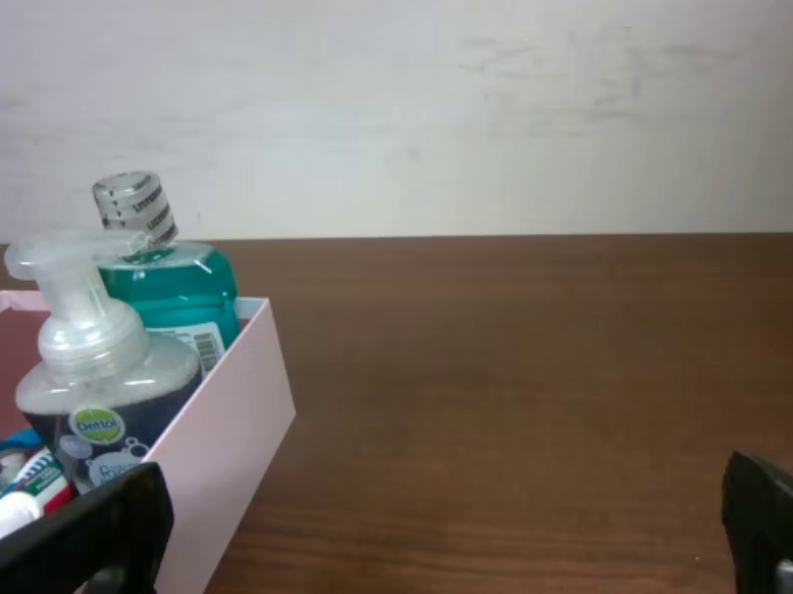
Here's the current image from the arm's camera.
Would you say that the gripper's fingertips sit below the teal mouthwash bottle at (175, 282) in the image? Yep.
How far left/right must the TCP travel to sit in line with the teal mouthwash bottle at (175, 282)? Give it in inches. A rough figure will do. Left by 5 inches.
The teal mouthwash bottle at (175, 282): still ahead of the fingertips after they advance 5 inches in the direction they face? Yep.
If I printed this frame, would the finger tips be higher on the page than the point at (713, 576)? Yep.
